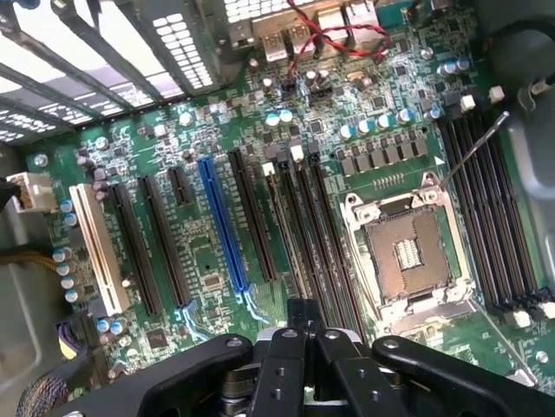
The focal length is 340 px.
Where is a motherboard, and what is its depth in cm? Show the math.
Location: (212, 208)
Edge pixels: (23, 181), (519, 198)
Size in the image = √((519 - 23)² + (198 - 181)²) = 496 px
Actual size ≈ 32.4 cm
Distance from the camera = focal length · actual size / size in the image = 340 · 32.4 / 496 = 22.2 cm
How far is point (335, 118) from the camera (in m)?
0.232
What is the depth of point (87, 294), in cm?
23.0
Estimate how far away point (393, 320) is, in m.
0.232
